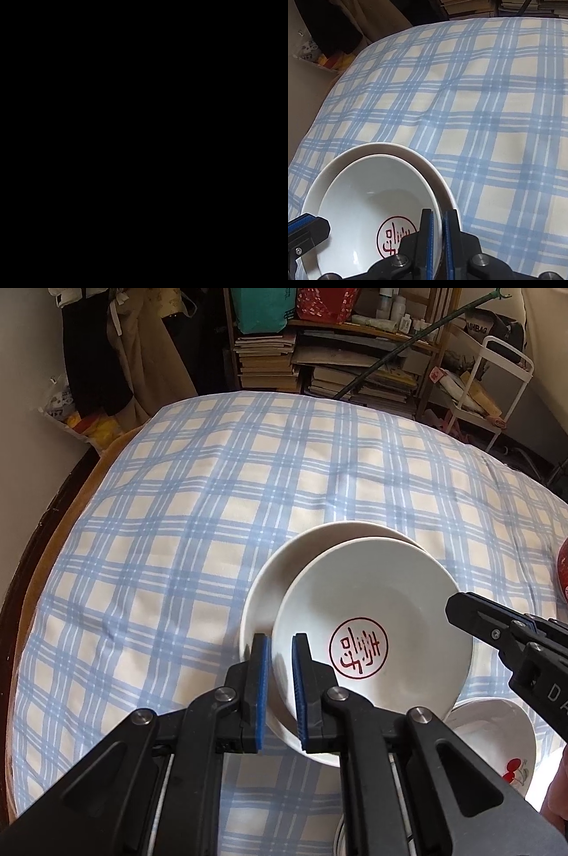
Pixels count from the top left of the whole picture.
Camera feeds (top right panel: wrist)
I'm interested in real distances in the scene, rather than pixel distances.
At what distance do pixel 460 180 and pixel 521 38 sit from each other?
191 millimetres

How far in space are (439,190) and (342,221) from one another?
0.292 ft

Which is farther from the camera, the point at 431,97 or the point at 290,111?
the point at 290,111

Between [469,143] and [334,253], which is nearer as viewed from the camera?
[334,253]

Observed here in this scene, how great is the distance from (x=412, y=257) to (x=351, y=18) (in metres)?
0.98

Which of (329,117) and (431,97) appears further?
(329,117)

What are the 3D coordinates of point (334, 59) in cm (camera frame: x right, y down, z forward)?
(-42.4, -37.5, 92.1)

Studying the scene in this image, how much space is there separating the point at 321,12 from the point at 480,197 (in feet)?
3.04

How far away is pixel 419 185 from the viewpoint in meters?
0.14

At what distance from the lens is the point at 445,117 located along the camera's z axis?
23.2cm

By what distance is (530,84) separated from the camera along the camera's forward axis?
0.20m

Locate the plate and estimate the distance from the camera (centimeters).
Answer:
(366, 152), 16.0 centimeters

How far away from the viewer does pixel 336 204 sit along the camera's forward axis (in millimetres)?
163

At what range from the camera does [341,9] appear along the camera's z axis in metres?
0.77

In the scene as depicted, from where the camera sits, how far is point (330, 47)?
2.824 ft

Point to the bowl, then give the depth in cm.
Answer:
(373, 201), 16.8 cm

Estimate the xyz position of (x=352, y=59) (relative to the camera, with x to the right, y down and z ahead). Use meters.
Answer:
(-0.348, -0.373, 0.952)

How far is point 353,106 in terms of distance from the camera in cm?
32.3

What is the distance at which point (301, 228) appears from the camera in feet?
0.42
